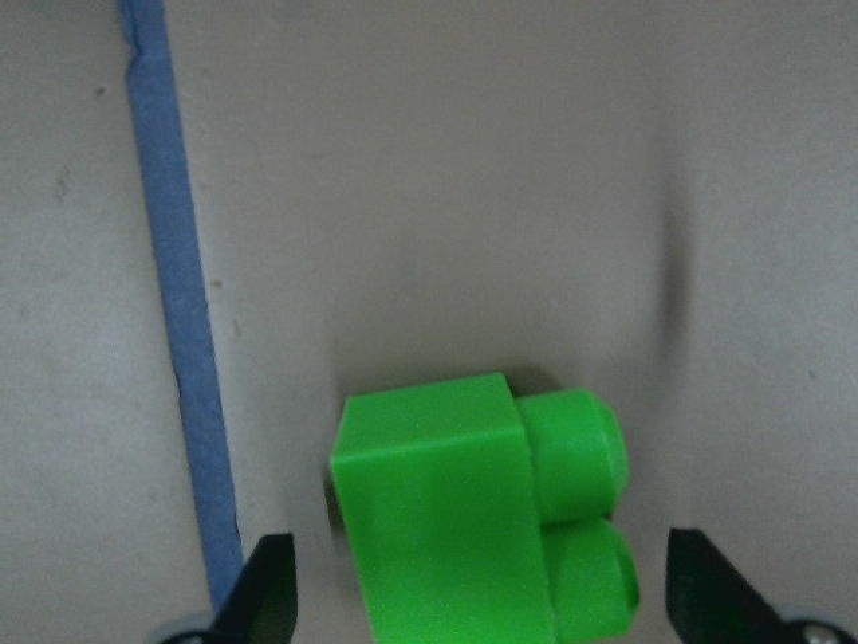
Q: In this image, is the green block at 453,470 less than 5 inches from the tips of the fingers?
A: Yes.
